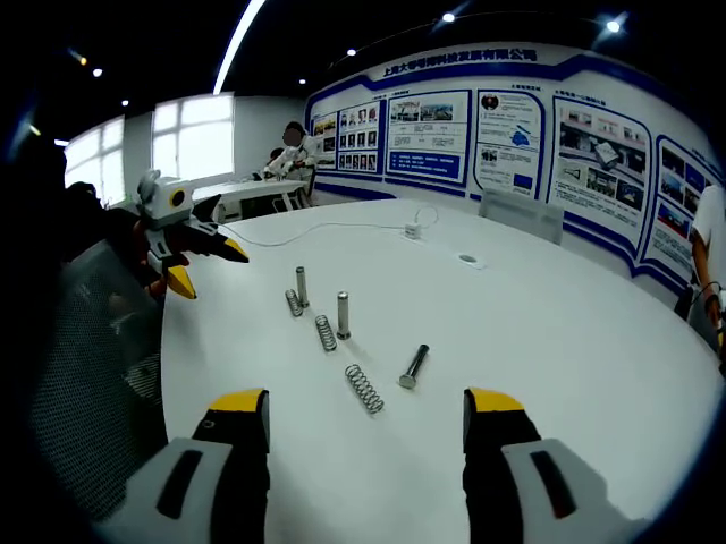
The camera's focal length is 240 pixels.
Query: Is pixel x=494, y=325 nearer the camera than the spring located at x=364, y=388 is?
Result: No.
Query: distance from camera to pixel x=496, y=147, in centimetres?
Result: Approx. 169.4 cm.
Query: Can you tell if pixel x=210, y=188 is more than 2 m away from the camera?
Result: Yes.
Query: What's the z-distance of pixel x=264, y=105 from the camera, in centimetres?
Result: Approx. 337.2 cm.
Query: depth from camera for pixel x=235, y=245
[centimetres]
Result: Approx. 30.7 cm.
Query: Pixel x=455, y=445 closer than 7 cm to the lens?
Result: No.
